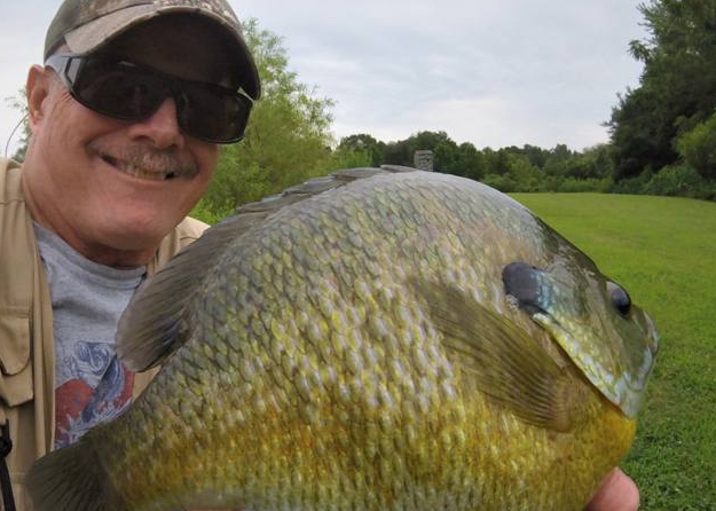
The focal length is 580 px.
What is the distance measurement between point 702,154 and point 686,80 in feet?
33.2

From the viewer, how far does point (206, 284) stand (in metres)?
1.29

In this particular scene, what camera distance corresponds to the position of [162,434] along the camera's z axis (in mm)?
1175

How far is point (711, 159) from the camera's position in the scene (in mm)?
30054

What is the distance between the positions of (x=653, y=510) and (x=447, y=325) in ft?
13.9

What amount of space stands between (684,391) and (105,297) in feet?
20.2

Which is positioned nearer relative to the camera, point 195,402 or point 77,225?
point 195,402

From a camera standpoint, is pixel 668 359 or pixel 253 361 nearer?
pixel 253 361

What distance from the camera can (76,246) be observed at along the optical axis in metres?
1.80

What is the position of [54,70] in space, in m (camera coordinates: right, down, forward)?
(-0.92, -0.56, 1.74)

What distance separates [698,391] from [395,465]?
6.18 metres

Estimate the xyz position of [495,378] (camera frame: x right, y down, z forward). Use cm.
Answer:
(27, 25, 118)

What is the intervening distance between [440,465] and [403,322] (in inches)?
11.3

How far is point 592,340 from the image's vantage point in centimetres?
128

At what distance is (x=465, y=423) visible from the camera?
3.76ft

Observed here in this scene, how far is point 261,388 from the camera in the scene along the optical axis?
1138mm

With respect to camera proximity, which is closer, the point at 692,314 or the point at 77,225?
the point at 77,225

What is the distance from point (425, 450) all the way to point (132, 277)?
1203 mm

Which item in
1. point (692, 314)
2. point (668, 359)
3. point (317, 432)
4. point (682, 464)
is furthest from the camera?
point (692, 314)

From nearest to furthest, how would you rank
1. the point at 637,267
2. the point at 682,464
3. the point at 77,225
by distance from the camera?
the point at 77,225 → the point at 682,464 → the point at 637,267

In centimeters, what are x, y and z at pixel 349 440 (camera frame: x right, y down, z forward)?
(-2, 36, 112)

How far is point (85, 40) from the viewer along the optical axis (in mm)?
1653

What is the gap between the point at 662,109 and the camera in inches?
1548
